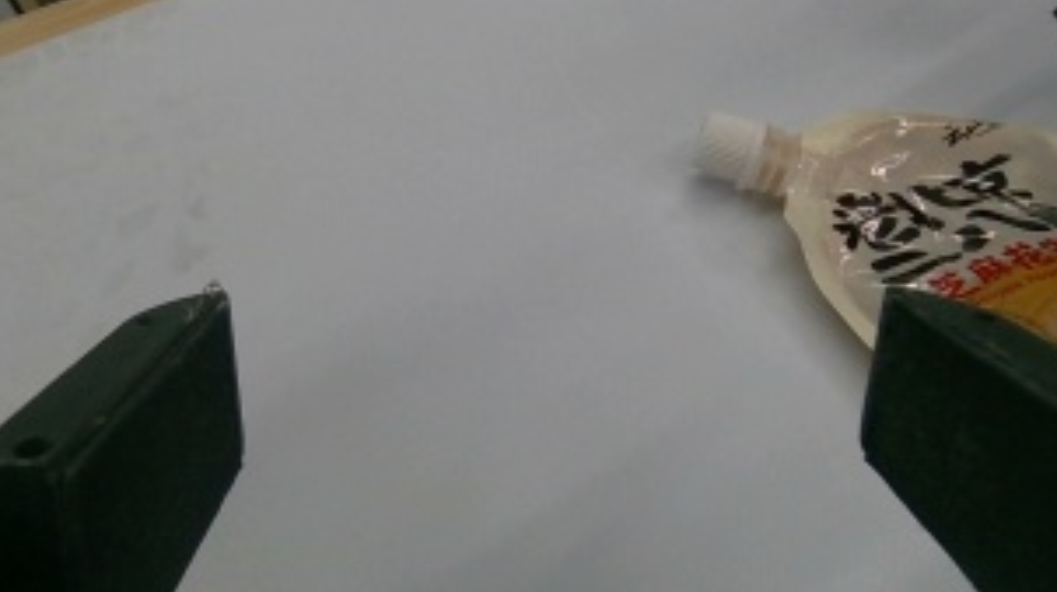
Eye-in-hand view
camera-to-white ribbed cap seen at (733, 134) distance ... 212 mm.
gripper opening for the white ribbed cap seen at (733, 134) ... 19 mm.
